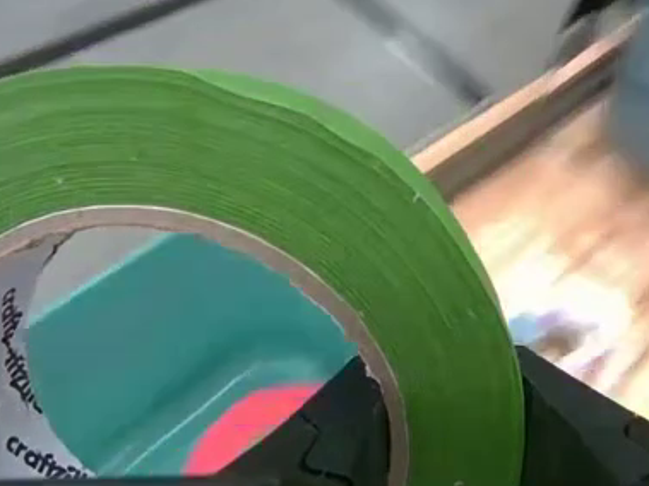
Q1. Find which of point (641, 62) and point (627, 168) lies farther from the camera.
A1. Between point (641, 62) and point (627, 168), the greater distance from the camera belongs to point (627, 168).

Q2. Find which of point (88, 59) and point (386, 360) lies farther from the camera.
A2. Between point (88, 59) and point (386, 360), the greater distance from the camera belongs to point (88, 59).

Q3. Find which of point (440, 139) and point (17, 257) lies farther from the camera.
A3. Between point (440, 139) and point (17, 257), the greater distance from the camera belongs to point (440, 139).

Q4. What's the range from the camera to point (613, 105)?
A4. Point (613, 105) sits 407 millimetres from the camera.

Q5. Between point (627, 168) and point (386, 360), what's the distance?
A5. The real-world distance between point (627, 168) and point (386, 360) is approximately 422 millimetres.

